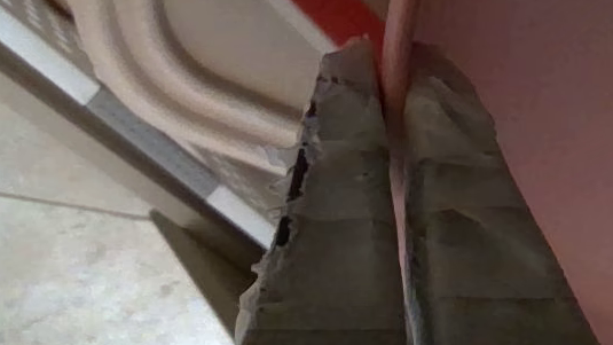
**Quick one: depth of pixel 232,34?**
approximately 212mm

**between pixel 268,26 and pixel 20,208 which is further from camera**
pixel 20,208

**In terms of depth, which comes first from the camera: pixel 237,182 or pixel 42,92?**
pixel 237,182

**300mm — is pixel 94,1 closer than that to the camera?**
yes

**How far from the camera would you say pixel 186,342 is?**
approximately 726mm

